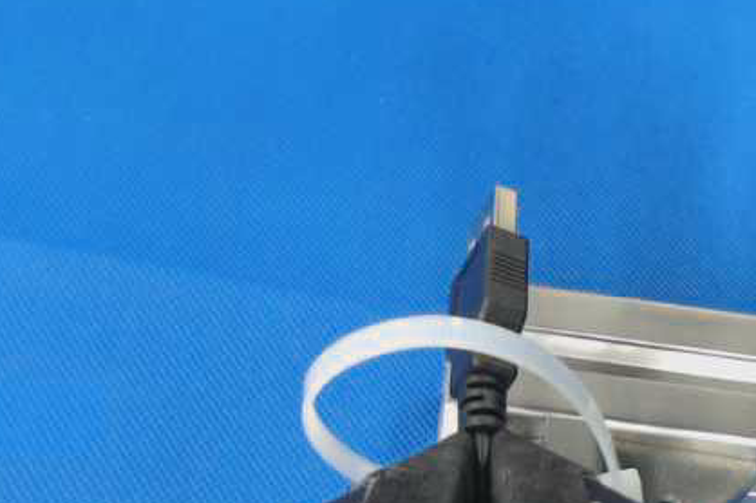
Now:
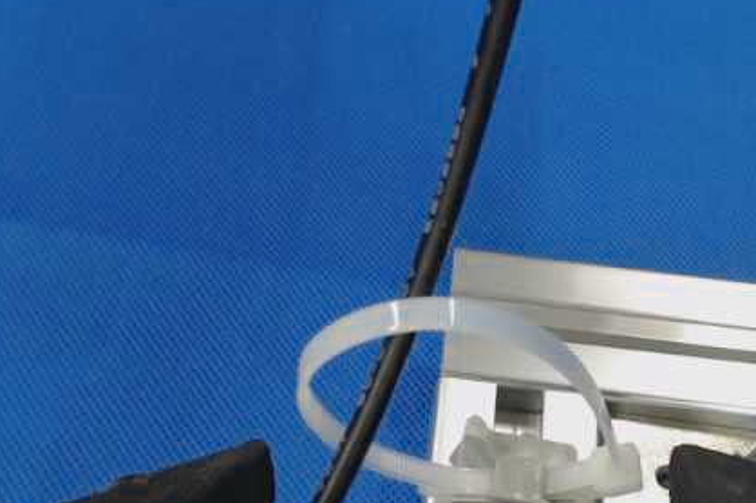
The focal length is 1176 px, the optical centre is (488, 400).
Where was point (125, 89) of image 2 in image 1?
[133, 113]
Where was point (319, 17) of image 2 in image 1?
[325, 48]
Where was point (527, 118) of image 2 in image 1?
[529, 151]
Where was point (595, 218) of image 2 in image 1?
[596, 250]
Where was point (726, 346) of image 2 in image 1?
[727, 377]
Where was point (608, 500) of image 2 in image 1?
out of view
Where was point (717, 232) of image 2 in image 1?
[714, 267]
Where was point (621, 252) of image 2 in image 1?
[621, 284]
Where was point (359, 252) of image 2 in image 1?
[363, 278]
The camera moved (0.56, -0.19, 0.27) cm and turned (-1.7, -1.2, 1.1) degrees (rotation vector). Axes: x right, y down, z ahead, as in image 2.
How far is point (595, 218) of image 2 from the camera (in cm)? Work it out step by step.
In image 1: (596, 250)
Lens distortion: small
With the camera's turn undone = (596, 250) rotated by (1.7, 1.2, -1.1) degrees = (618, 212)
Shift in x = 618 - 595 = 23 px
Pixels from centre = 618 - 488 = 130 px
Depth = (focal length * move right - pixels from centre * move ahead) / shift = (1176 * 0.56 - 130 * 0.27) / 23 = (658.56 - 35.1) / 23 = 623.46 / 23 = 27.1 cm
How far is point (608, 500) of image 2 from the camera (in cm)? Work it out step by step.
In image 1: out of view, so can't triangulate
Depth ~ 19.8 cm
